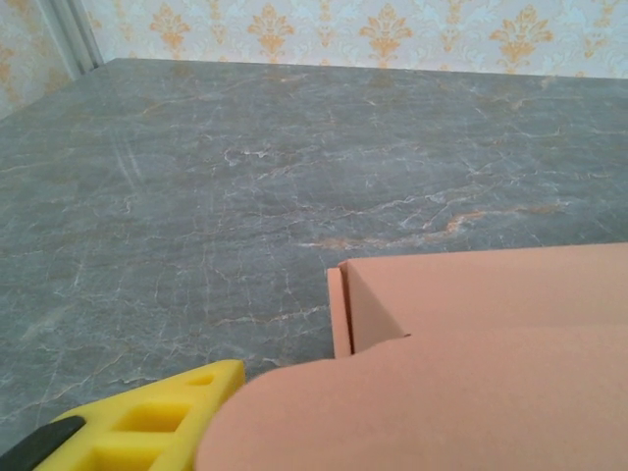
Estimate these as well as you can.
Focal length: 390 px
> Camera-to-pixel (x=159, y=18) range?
Approximately 50.6 cm
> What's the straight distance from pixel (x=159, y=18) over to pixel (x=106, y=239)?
Approximately 39.3 cm
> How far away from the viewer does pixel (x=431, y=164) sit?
Approximately 29.7 cm
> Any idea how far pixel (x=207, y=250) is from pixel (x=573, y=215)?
Approximately 23.4 cm
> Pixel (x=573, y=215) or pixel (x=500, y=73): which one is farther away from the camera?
Pixel (x=500, y=73)
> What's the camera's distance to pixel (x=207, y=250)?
Approximately 23.8 cm
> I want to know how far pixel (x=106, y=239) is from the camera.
Approximately 24.9 cm
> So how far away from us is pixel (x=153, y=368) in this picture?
Approximately 18.0 cm
